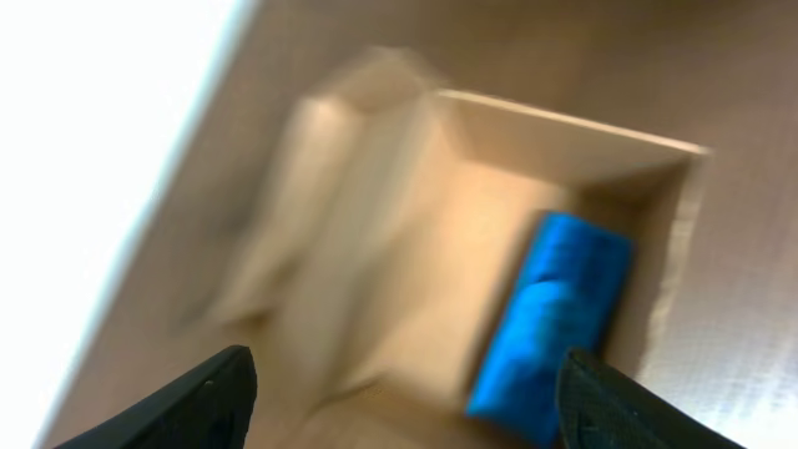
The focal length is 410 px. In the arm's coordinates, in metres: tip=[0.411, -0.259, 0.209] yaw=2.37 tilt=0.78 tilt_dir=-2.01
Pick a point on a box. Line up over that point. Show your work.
Box: pixel (466, 161)
Where the gripper would land: (489, 348)
Gap right in the picture ~ -0.011 m
Gap up in the picture ~ 0.146 m
Picture right, in the arm's axes = (cos(yaw), sin(yaw)) = (cos(2.37), sin(2.37)) = (-0.717, 0.697)
Picture up, in the arm's axes = (-sin(yaw), cos(yaw)) = (-0.697, -0.717)
Move = gap right * picture right + gap up * picture up = -0.011 * (-0.717, 0.697) + 0.146 * (-0.697, -0.717) = (-0.094, -0.112) m
New position = tip + move = (0.411, -0.259) + (-0.094, -0.112) = (0.317, -0.371) m
Length of the move = sqrt((-0.094)**2 + (-0.112)**2) = 0.146 m
Lined up before moving (within 0.02 m)? 0.146 >= 0.02, so no
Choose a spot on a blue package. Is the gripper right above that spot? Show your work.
Blue package: pixel (571, 275)
Where the gripper would land: (489, 348)
Gap right in the picture ~ 0.058 m
Gap up in the picture ~ 0.048 m
Picture right, in the arm's axes = (cos(yaw), sin(yaw)) = (cos(2.37), sin(2.37)) = (-0.717, 0.697)
Picture up, in the arm's axes = (-sin(yaw), cos(yaw)) = (-0.697, -0.717)
Move = gap right * picture right + gap up * picture up = 0.058 * (-0.717, 0.697) + 0.048 * (-0.697, -0.717) = (-0.075, 0.006) m
New position = tip + move = (0.411, -0.259) + (-0.075, 0.006) = (0.336, -0.253) m
Length of the move = sqrt((-0.075)**2 + 0.006**2) = 0.075 m
Lined up (within 0.02 m)? 0.075 >= 0.02, so no
